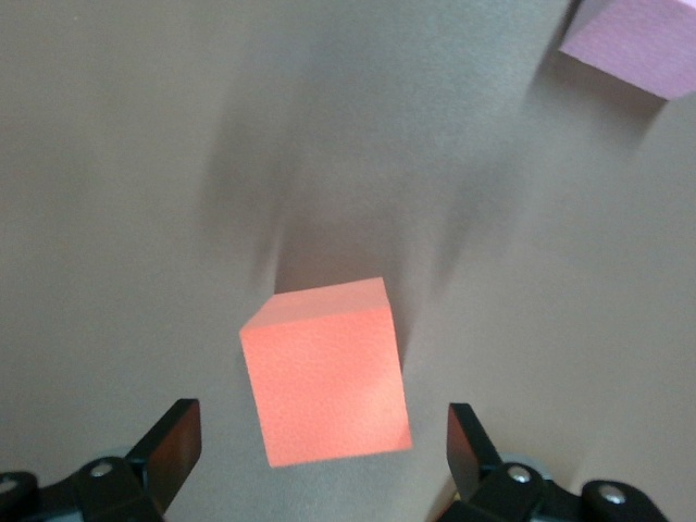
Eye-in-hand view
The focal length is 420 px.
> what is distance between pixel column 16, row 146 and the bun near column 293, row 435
I can't spot any bun.
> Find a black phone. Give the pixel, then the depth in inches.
I can't find the black phone in this picture.
